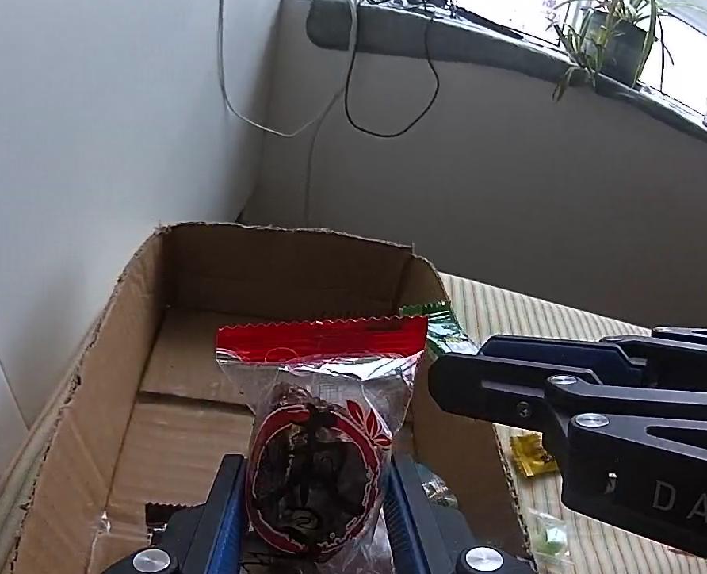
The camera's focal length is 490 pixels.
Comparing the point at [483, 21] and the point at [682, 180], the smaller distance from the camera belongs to the point at [682, 180].
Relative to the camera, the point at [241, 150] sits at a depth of 0.611 m.
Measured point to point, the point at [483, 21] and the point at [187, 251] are 1.151 m apart.
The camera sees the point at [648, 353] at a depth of 0.132 m.
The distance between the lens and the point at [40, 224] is 0.210 m.
